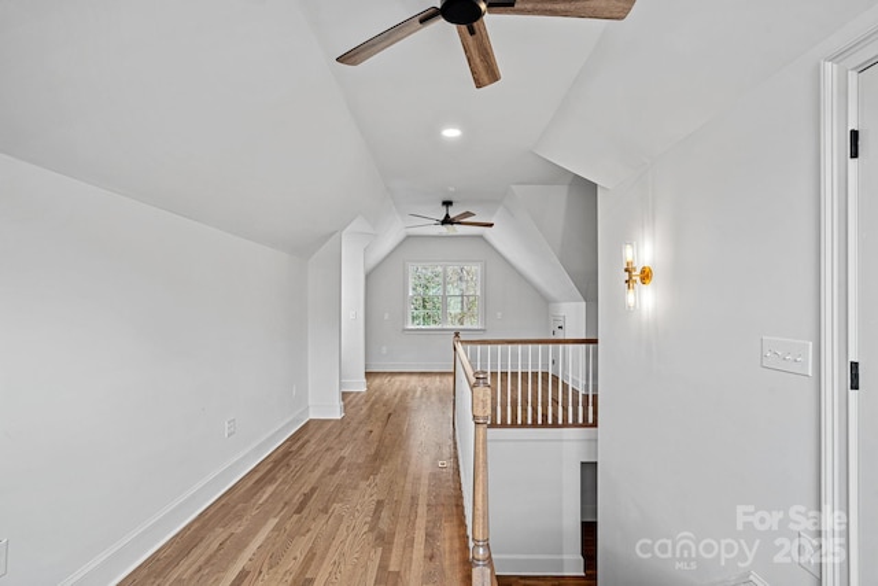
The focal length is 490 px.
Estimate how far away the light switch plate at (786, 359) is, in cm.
188.9
